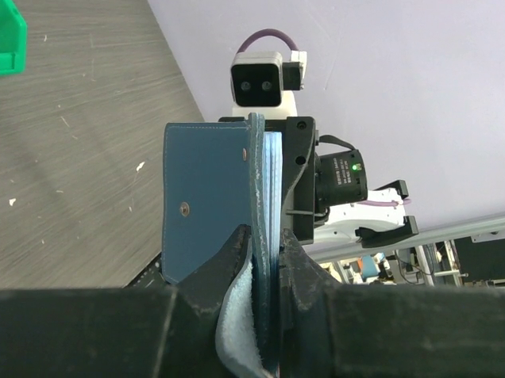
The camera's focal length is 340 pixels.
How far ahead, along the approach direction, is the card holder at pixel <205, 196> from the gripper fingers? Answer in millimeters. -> 24mm
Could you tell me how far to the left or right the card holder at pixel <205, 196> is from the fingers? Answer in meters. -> 0.028m to the left
